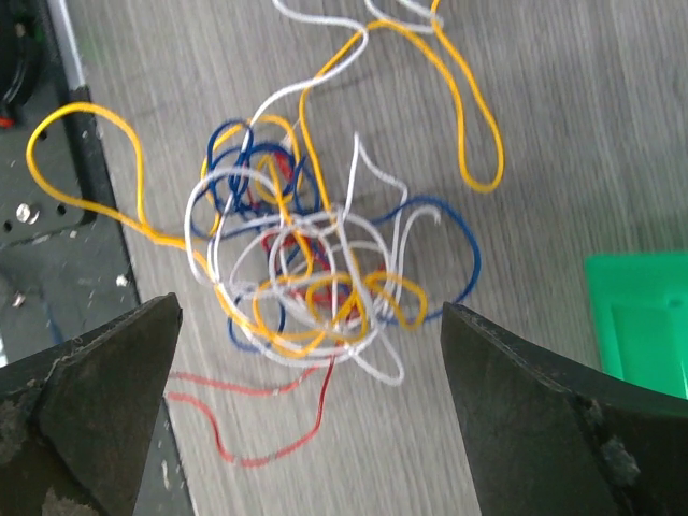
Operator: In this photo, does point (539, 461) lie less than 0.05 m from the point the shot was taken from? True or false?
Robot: false
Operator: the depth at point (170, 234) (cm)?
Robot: 23.0 cm from the camera.
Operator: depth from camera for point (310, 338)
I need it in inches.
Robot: That's 8.5 in.
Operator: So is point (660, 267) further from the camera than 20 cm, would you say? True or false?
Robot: false
